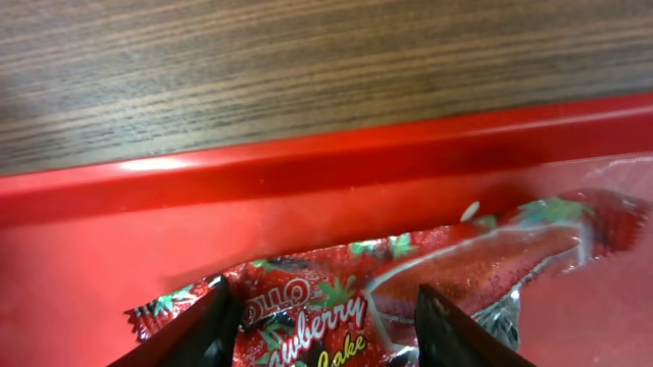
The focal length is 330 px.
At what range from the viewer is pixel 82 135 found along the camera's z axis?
0.11 m

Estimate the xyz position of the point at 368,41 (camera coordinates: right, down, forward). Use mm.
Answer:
(12, -43, 100)

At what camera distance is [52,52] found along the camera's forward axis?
0.11 metres

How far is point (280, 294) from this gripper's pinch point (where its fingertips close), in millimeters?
13

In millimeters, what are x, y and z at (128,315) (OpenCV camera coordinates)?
(-65, 43, 107)

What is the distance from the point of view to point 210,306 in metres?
0.08

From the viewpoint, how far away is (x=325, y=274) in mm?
95

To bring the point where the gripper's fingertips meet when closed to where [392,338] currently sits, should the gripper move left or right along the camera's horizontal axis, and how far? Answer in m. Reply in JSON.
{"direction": "right", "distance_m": 0.019}

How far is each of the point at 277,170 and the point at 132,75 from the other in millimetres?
60

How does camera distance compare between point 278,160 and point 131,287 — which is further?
point 131,287

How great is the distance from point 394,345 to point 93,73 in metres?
0.12

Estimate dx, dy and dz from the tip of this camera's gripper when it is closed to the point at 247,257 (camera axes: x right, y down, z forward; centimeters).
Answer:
(-2.4, -1.1, 0.8)

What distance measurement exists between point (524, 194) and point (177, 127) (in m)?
0.11

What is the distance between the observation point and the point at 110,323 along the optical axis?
0.355 feet

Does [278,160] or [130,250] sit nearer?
[278,160]

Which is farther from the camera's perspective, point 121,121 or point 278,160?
point 121,121

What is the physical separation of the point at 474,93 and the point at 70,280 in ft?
0.46

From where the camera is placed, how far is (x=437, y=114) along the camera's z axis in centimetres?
9.8

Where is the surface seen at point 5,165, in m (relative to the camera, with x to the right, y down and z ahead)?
(-0.106, -0.006, 0.108)

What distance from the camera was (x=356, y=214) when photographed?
10.1 cm

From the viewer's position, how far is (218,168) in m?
0.09

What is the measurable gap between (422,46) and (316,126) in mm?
40

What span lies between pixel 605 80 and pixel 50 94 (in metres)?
0.17

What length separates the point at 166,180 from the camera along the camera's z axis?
8.8 cm
